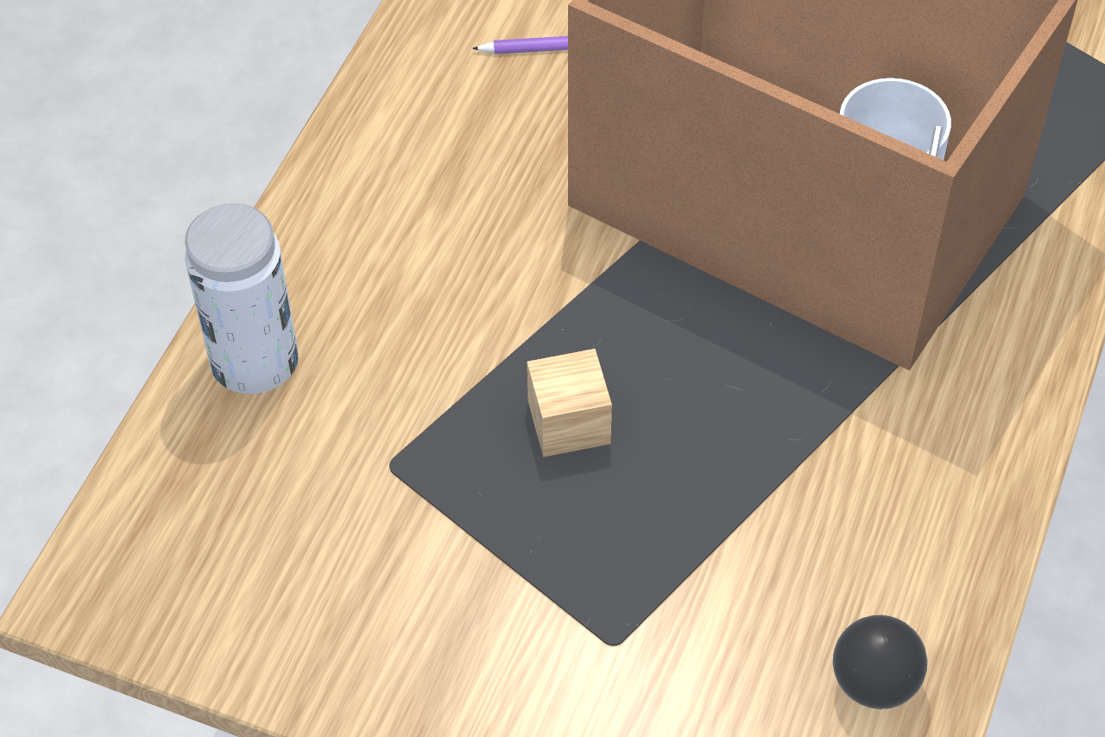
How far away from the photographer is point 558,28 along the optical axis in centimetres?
177.7

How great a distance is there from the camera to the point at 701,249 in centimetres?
160.5

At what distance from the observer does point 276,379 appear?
1551 millimetres

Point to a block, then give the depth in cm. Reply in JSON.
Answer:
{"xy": [569, 402], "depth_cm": 149.2}

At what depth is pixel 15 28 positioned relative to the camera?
109.14 inches

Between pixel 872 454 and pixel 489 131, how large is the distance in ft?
1.385

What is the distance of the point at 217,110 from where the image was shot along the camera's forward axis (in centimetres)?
268.6

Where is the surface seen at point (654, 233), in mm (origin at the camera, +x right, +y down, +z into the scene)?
(79, -104, 1624)

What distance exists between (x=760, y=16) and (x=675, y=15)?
71 mm

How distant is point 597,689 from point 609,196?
15.90 inches

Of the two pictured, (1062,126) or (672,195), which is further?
(1062,126)

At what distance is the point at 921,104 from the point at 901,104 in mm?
17

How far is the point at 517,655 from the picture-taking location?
1.435m

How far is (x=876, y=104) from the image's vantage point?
5.308ft

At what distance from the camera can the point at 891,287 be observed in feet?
4.952

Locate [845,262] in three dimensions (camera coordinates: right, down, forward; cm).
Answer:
(21.1, -7.6, 151.8)

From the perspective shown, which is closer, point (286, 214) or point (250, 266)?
point (250, 266)
